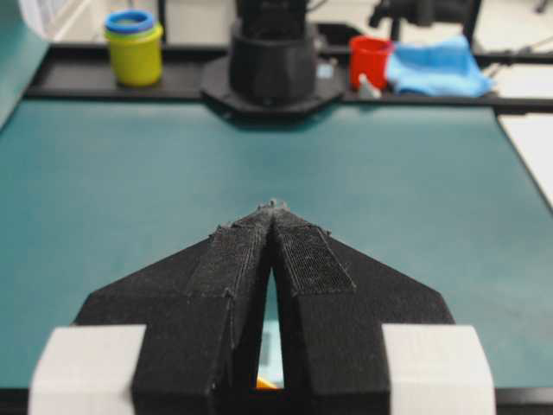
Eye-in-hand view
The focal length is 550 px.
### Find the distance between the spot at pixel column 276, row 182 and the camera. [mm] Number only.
645

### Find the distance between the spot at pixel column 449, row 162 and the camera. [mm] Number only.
686

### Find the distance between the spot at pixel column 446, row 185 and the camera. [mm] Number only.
646

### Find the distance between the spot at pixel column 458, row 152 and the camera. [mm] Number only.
709

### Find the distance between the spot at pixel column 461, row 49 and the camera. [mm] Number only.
853

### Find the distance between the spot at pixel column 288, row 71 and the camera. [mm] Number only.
740

